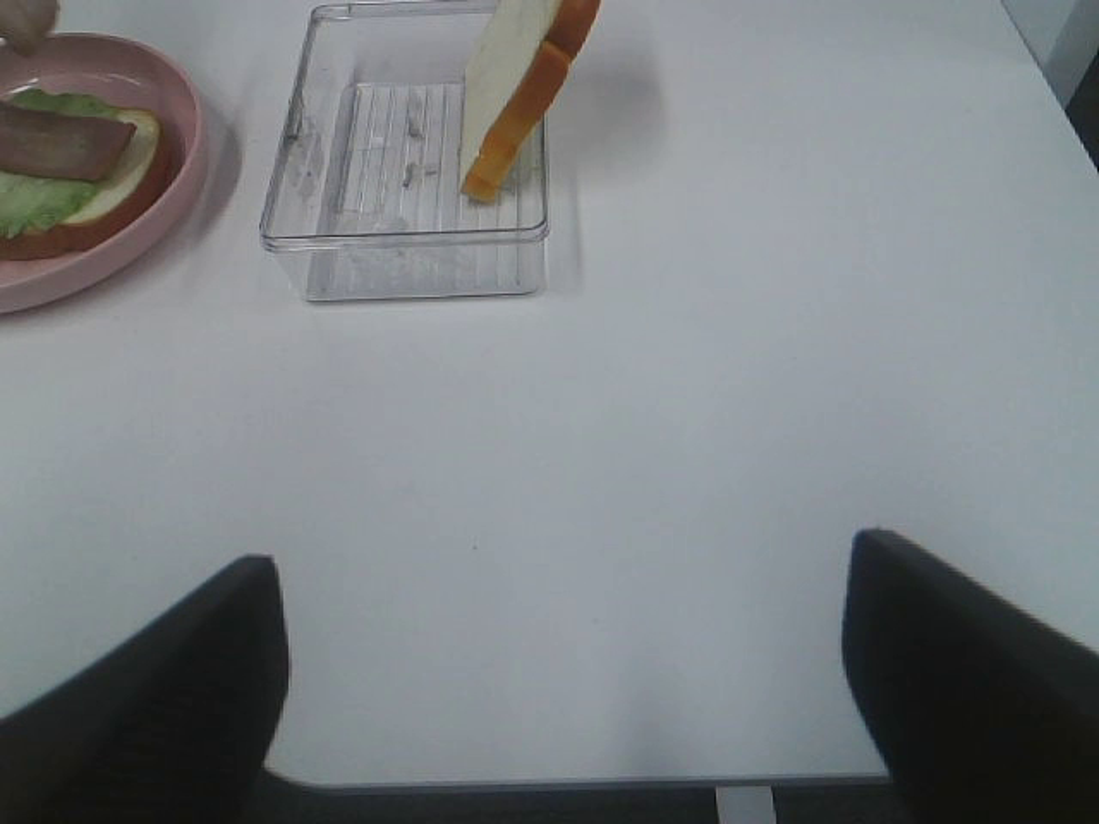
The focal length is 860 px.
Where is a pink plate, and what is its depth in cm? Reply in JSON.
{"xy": [131, 76], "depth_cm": 51.4}
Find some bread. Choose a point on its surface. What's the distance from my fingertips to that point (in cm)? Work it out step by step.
Where the fingertips would meet: at (550, 604), depth ~ 12.0 cm
Bread: at (139, 179), depth ~ 45.1 cm
Ahead = object depth - fingertip depth = 45.1 - 12.0 = 33.1 cm
Right of the fingertips ~ -21.3 cm
Down from the fingertips ~ -13.6 cm
Total distance = sqrt(ahead**2 + right**2 + down**2) = sqrt(33.1**2 + (-21.3)**2 + (-13.6)**2) = 41.6 cm
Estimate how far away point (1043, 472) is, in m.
0.368
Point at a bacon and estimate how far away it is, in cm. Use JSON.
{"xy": [43, 145], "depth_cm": 45.1}
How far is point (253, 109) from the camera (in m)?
0.520
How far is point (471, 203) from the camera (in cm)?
46.7
